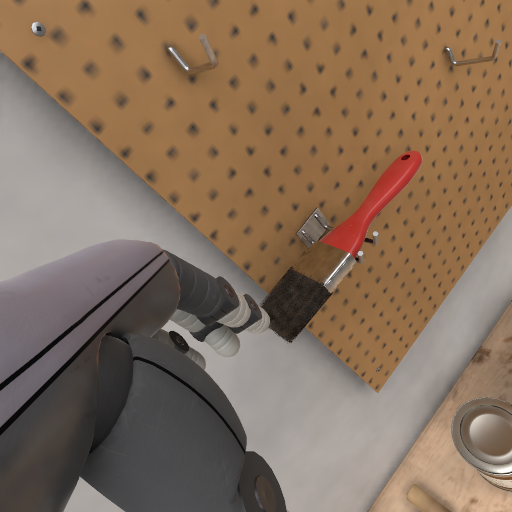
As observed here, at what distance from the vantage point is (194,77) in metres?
0.293

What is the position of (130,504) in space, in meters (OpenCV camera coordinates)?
(-0.024, 0.047, 0.073)

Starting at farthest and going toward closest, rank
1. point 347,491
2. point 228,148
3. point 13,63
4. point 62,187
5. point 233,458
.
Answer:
point 347,491 > point 228,148 > point 62,187 > point 13,63 > point 233,458

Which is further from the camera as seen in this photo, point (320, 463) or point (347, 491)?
point (347, 491)

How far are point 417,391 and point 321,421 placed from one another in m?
0.237

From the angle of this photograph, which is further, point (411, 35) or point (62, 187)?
point (411, 35)

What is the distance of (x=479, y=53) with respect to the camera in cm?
46.7

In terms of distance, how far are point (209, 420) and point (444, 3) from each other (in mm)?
495

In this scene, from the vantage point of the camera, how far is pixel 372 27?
36.9 cm

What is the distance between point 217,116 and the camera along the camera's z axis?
0.313m

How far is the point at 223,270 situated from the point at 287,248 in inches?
2.71

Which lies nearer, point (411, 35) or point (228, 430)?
point (228, 430)

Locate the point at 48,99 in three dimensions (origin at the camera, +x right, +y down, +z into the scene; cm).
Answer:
(-14.3, -10.8, 26.6)

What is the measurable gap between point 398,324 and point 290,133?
0.336m

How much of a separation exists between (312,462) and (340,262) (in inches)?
15.34

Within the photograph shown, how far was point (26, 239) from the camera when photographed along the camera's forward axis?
0.285m

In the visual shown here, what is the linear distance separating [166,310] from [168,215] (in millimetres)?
244

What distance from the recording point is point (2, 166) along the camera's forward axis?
0.264 meters

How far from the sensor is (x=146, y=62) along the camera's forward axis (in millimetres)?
272

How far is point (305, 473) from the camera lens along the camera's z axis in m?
0.581

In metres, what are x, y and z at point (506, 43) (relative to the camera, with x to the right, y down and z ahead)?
(0.317, -0.269, 0.490)

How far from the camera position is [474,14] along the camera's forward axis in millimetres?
441

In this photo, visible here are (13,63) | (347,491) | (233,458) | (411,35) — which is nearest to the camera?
(233,458)
